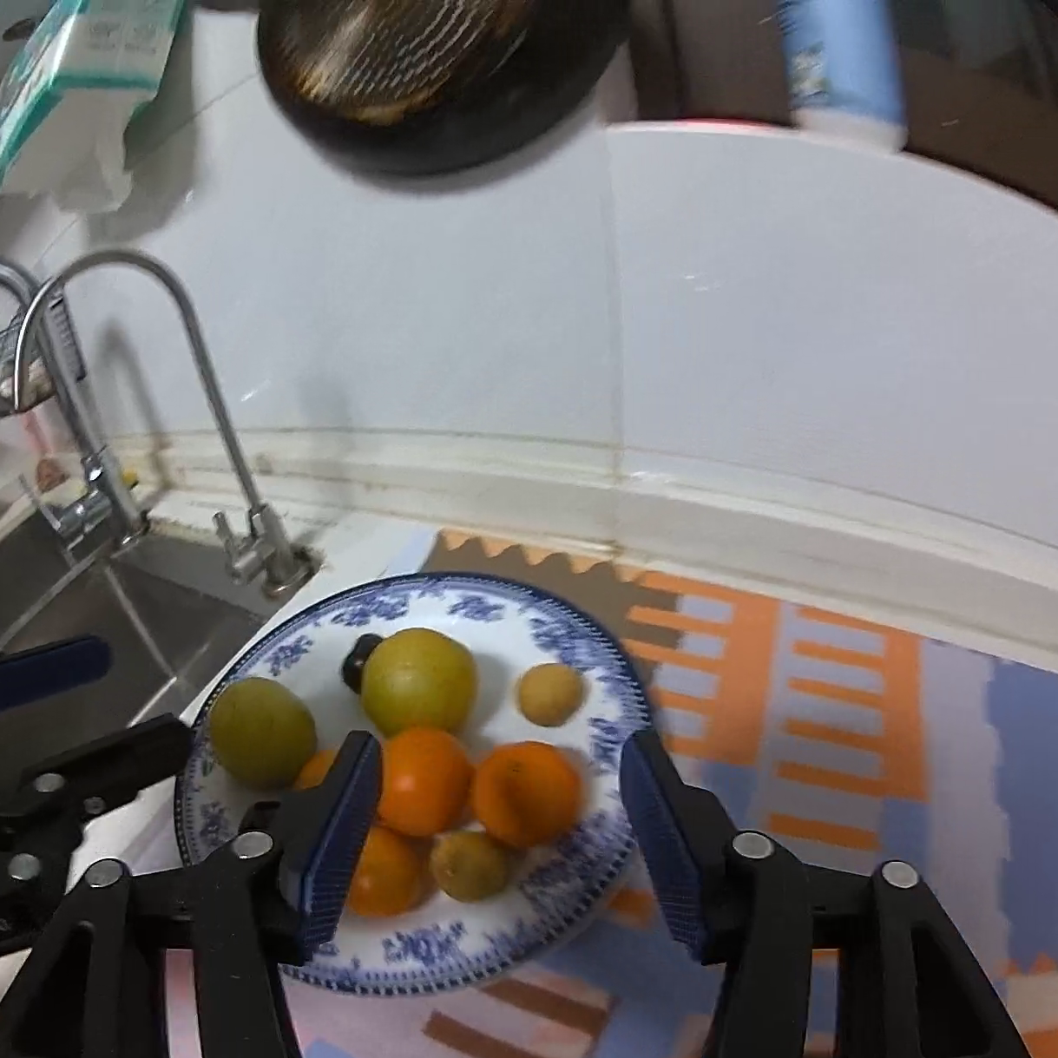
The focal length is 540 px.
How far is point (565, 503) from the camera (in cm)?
32.4
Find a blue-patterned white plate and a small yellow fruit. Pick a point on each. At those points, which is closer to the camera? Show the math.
Blue-patterned white plate: at (442, 946), depth ≈ 15.2 cm
Small yellow fruit: at (548, 691), depth ≈ 22.1 cm
Comparison: 15.2 < 22.1
Closer to the camera: blue-patterned white plate
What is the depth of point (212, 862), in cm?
6.8
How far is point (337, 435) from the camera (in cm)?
38.7
